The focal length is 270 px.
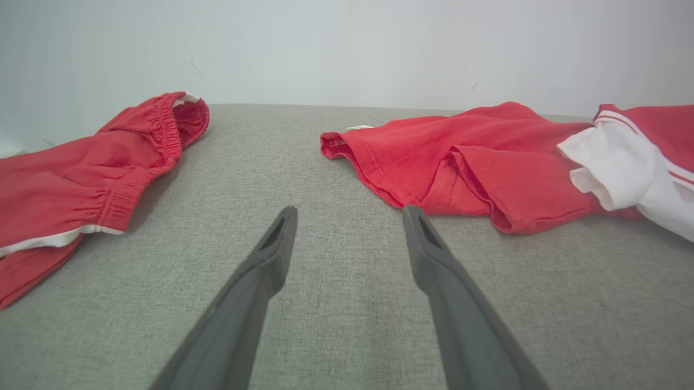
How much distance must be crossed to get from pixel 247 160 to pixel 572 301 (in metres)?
0.29

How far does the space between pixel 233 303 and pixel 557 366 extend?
0.17 meters

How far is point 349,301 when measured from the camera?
6.26 inches

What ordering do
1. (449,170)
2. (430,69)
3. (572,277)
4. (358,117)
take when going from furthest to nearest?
(430,69), (358,117), (449,170), (572,277)

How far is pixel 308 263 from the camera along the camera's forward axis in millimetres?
177

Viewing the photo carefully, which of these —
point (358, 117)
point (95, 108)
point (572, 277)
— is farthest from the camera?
point (95, 108)

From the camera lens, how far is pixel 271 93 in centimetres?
57.2

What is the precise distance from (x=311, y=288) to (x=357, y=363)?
0.05 m

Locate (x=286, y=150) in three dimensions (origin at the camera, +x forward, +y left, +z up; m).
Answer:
(0.281, 0.065, 0.061)

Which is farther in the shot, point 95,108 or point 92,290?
point 95,108

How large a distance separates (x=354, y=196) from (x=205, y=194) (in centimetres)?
13.0

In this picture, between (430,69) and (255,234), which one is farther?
(430,69)

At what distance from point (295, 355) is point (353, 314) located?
0.04m

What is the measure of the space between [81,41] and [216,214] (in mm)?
646

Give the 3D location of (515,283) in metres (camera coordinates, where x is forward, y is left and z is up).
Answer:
(0.167, -0.110, -0.050)

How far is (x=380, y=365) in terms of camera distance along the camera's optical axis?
13.6 cm

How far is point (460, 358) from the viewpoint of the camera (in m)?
0.06

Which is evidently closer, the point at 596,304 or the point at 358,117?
the point at 596,304

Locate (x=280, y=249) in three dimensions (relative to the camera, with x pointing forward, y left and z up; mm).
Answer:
(84, 21, -14)

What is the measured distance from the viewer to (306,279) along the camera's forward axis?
0.17 m

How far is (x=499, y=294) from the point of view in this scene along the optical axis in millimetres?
161

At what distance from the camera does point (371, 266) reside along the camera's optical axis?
0.573ft

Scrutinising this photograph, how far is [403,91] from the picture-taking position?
0.56 meters
